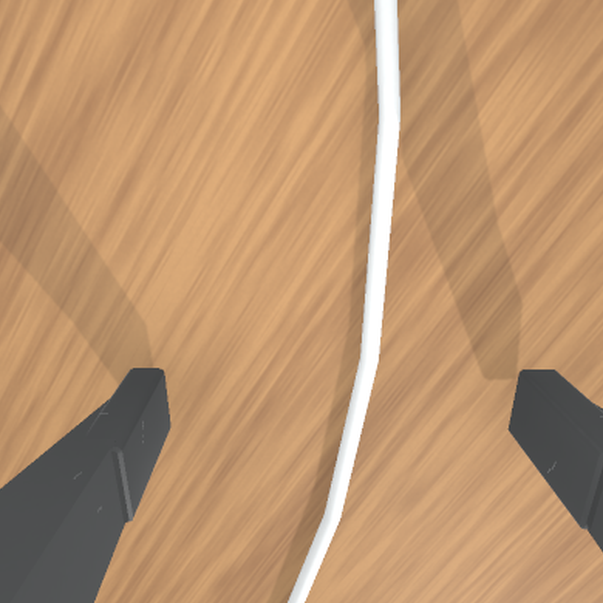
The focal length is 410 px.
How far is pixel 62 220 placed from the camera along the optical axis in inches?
2.99

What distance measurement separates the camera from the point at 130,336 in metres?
0.084

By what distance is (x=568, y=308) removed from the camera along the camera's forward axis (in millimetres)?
88

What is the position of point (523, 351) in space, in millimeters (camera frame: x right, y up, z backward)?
(46, -10, -90)

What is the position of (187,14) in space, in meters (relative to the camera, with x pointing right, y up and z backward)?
(-0.020, 0.050, -0.066)

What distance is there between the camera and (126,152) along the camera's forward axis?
7.3cm

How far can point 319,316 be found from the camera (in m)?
0.085

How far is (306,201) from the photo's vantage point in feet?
0.255

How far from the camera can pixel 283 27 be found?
0.222 feet

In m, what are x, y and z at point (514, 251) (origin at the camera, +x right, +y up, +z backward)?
(0.041, 0.011, -0.083)

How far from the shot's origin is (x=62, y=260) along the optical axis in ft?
0.258

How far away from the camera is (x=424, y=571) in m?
0.108
